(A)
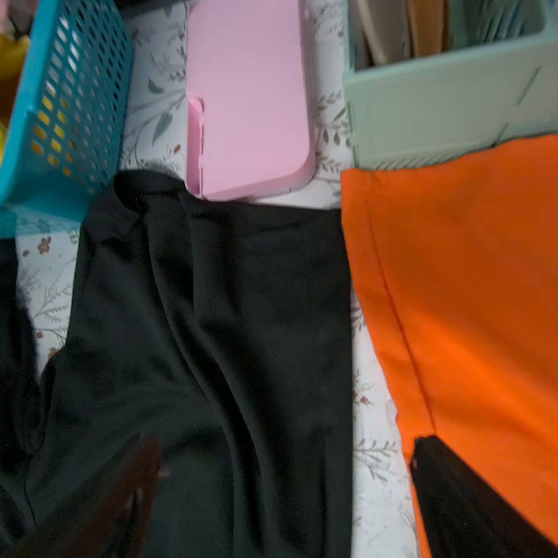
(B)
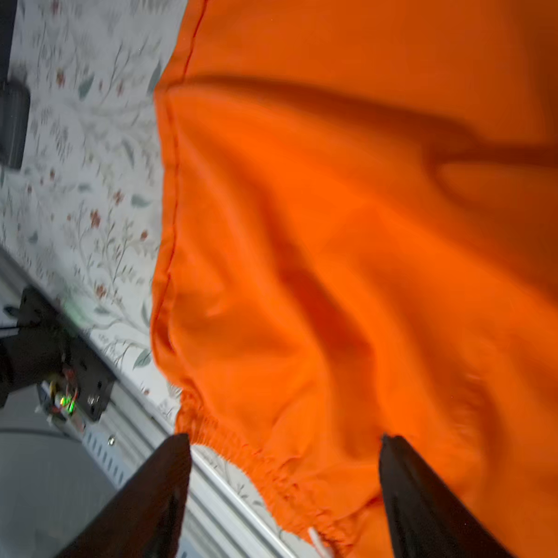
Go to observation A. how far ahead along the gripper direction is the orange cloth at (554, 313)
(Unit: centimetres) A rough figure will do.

8 centimetres

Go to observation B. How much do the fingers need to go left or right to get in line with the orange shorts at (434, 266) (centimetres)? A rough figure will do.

8 centimetres right

